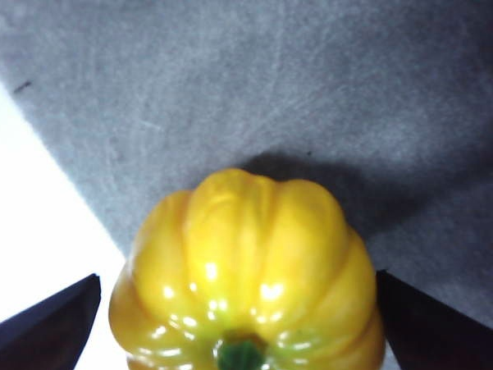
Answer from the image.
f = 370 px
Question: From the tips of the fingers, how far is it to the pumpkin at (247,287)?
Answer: 1.4 in

